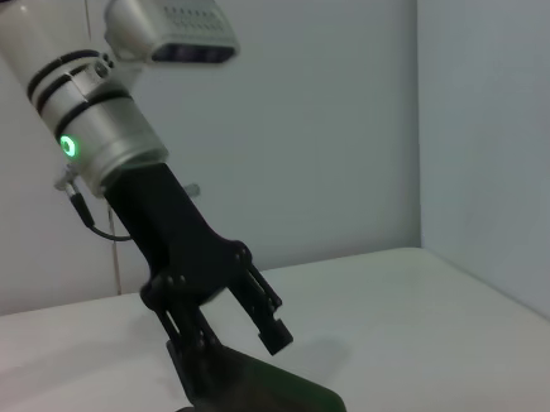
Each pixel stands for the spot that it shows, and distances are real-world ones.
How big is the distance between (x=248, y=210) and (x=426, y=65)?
0.890 ft

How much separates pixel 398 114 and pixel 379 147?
4.7 cm

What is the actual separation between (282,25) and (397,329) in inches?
14.33

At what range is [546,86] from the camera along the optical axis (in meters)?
0.664

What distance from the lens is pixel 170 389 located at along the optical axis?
2.232ft

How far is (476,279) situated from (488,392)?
24.7 centimetres

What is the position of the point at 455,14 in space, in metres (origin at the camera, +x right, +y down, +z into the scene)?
(0.188, -0.199, 0.785)

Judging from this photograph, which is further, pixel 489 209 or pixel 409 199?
pixel 409 199

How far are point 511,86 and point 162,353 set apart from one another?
1.378ft

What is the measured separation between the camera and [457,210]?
846 millimetres

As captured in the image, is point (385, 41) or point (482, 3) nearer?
point (482, 3)

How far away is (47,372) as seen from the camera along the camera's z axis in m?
0.726

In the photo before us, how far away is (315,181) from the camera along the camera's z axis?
935 millimetres

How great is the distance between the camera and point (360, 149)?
936 mm

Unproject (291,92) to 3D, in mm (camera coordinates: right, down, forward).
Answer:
(19, -133, 897)

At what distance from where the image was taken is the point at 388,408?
0.623 m

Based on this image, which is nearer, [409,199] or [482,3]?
[482,3]

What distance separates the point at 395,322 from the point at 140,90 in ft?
1.229

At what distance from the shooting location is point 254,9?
0.857 meters

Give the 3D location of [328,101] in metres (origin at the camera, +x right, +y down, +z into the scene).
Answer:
(0.063, -0.125, 0.910)

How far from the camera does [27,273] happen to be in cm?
87.6
